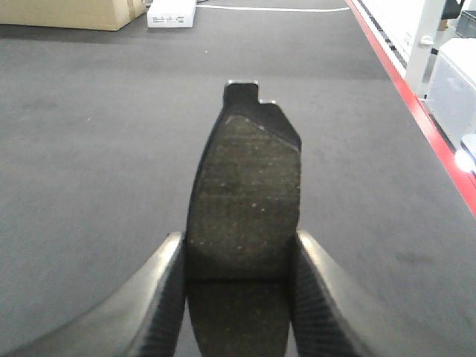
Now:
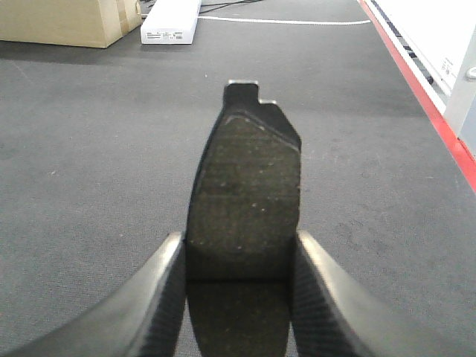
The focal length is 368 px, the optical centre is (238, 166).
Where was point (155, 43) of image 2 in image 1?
[159, 27]
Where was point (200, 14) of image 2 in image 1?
[198, 3]
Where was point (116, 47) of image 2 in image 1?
[126, 30]
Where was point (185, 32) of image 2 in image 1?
[186, 16]
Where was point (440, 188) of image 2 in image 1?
[393, 125]
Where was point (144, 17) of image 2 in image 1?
[148, 6]
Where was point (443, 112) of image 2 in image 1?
[404, 76]
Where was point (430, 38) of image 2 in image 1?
[396, 18]
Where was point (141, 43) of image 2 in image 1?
[148, 27]
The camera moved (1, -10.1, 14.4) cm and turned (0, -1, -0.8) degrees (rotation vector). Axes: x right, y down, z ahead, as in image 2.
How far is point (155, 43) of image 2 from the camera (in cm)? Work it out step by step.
Match in image 1: (159, 27)
Lens distortion: small
Corrected for the turn = (159, 27) rotated by (0, 1, 0.8) degrees = (168, 26)
Parallax in y = 26 - 43 = -17 px
Pixels from centre = 26 - 166 = -140 px
Depth = (focal length * move down - pixels from centre * move ahead) / parallax = (368 * (-10.1) - (-140) * 14.4) / (-17) = (-3716.8 - (-2016)) / (-17) = -1700.8 / (-17) = 100.0 cm
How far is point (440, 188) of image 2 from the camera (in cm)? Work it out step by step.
Match in image 1: (393, 125)
Lens distortion: small
Corrected for the turn = (393, 125) rotated by (0, 1, 0.8) degrees = (401, 127)
Parallax in y = 127 - 188 = -61 px
Pixels from centre = 127 - 166 = -39 px
Depth = (focal length * move down - pixels from centre * move ahead) / parallax = (368 * (-10.1) - (-39) * 14.4) / (-61) = (-3716.8 - (-561.6)) / (-61) = -3155.2 / (-61) = 51.7 cm
